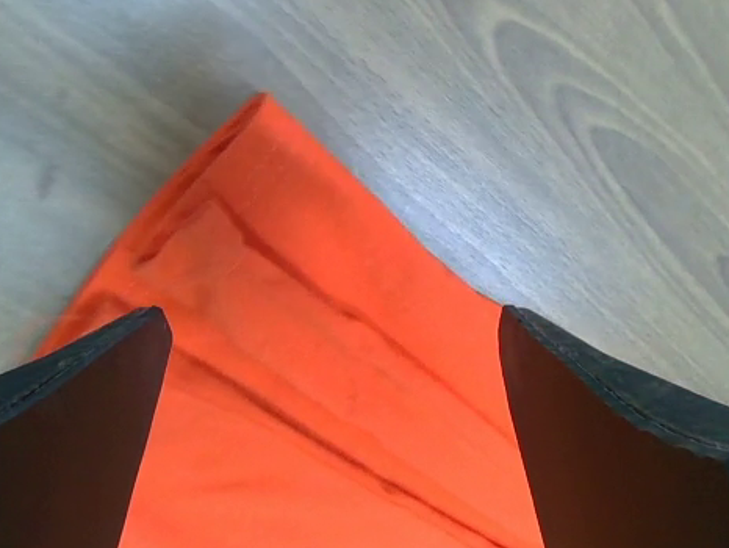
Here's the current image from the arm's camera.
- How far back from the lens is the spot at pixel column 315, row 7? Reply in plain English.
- The spot at pixel column 315, row 7 appears at a camera distance of 19.0 cm.
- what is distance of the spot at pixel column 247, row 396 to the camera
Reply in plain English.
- From where the picture was taken, the spot at pixel column 247, row 396 is about 22.7 cm away.
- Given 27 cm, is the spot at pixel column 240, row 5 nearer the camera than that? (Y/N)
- Y.
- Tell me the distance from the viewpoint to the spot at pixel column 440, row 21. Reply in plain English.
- In camera coordinates, the spot at pixel column 440, row 21 has a depth of 20.3 cm.
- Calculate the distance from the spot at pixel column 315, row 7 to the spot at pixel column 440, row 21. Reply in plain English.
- The estimated distance from the spot at pixel column 440, row 21 to the spot at pixel column 315, row 7 is 4.3 cm.
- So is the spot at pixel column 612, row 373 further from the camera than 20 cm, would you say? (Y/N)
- N.
